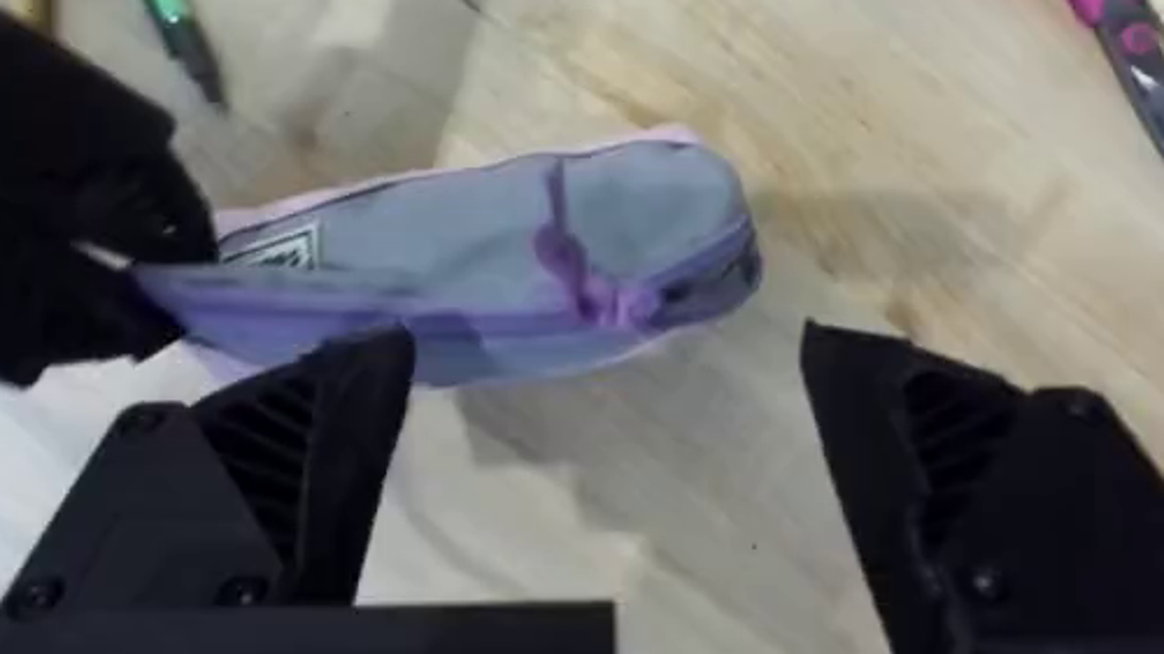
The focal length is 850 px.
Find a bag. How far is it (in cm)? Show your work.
Location: (552, 254)
Opposite edges: (187, 326), (754, 227)
Size in the image = √((754 − 187)² + (326 − 227)²) = 576 px
Real size ≈ 17.6 cm
Depth = focal length × real size ÷ size in the image = 850 × 17.6 ÷ 576 = 26.0 cm
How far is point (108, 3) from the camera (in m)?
0.341
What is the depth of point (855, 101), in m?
0.344
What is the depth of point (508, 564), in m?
0.358
